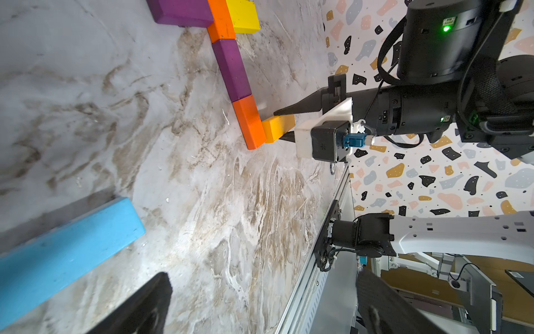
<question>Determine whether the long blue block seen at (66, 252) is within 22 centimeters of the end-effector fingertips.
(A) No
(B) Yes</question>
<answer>B</answer>
